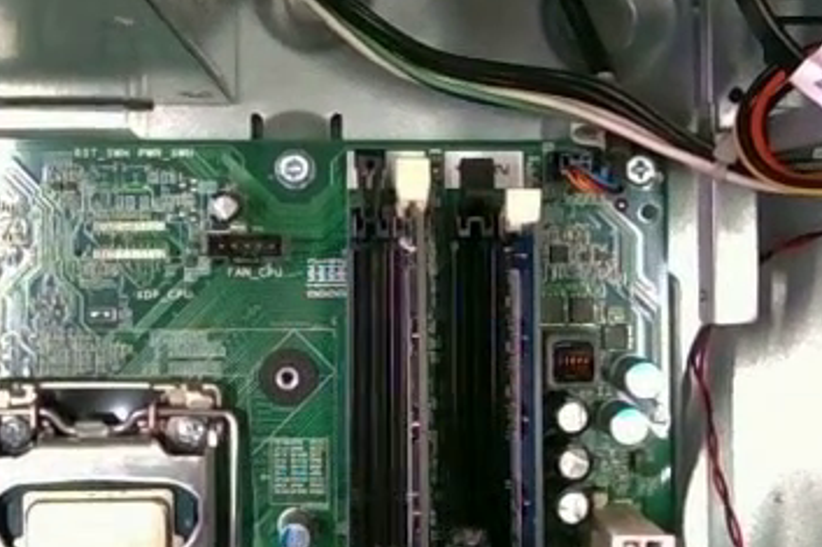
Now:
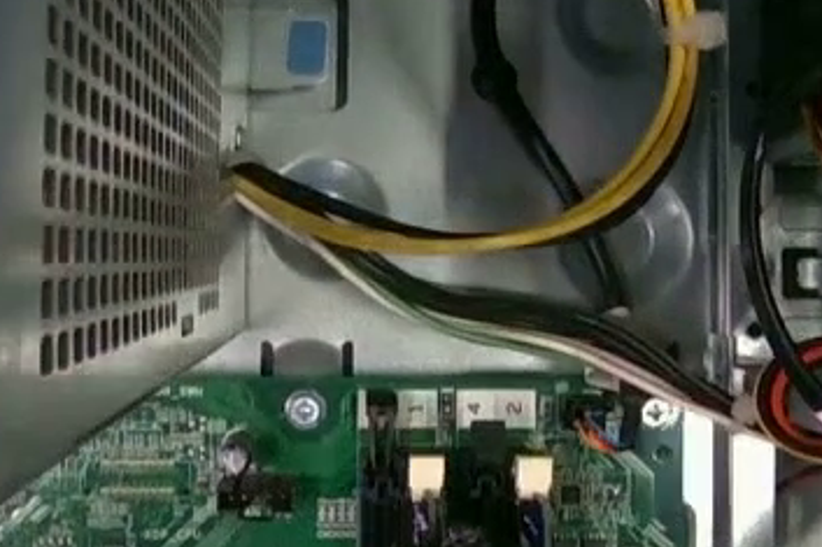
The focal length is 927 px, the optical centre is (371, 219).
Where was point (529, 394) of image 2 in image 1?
[517, 155]
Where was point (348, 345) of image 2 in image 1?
[337, 117]
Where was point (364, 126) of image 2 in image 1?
out of view
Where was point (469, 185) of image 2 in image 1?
out of view
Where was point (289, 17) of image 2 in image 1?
out of view
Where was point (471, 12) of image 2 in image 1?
out of view
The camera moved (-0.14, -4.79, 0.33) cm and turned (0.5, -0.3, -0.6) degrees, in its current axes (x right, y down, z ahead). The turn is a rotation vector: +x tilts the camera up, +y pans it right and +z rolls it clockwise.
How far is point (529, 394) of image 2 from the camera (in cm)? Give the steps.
Same point in image 1: (517, 155)
Lens distortion: small
With the camera's turn undone = (517, 155) rotated by (-0.5, 0.3, 0.6) degrees = (523, 165)
Parallax in y = 165 - 394 = -229 px
Pixels from centre = 165 - 219 = -54 px
Depth = (focal length * move down - pixels from centre * move ahead) / parallax = (927 * (-4.79) - (-54) * 0.33) / (-229) = (-4440.33 - (-17.82)) / (-229) = -4422.51 / (-229) = 19.3 cm
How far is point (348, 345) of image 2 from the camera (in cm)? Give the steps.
Same point in image 1: (337, 117)
Lens distortion: small
With the camera's turn undone = (337, 117) rotated by (-0.5, 0.3, 0.6) degrees = (343, 125)
Parallax in y = 125 - 345 = -220 px
Pixels from centre = 125 - 219 = -94 px
Depth = (focal length * move down - pixels from centre * move ahead) / parallax = (927 * (-4.79) - (-94) * 0.33) / (-220) = (-4440.33 - (-31.02)) / (-220) = -4409.31 / (-220) = 20.0 cm
